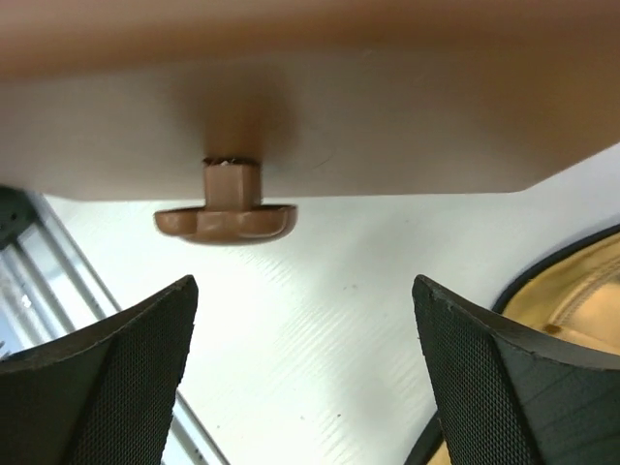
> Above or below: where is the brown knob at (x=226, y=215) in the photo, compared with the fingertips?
above
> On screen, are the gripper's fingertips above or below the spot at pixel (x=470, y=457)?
above
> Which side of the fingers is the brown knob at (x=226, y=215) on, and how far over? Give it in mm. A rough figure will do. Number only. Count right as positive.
-30
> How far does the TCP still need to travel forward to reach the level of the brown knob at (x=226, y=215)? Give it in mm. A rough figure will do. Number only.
19
